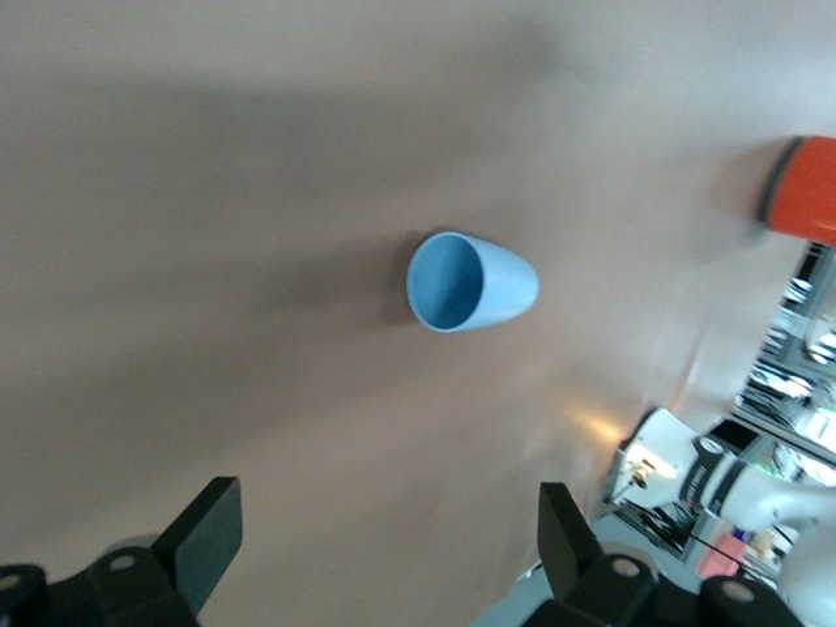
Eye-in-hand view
**Give your best guess for how wide the light-blue cup near (468,281) is. Report lengths in centimetres. Answer in a sentence.**
In reality, the light-blue cup near (468,281) is 11.2 centimeters wide.

**What's the distance to the light-blue cup near (468,281) from the camera position (centimetres)? Answer in a sentence.**
The distance from the camera to the light-blue cup near (468,281) comes out to 46.2 centimeters.

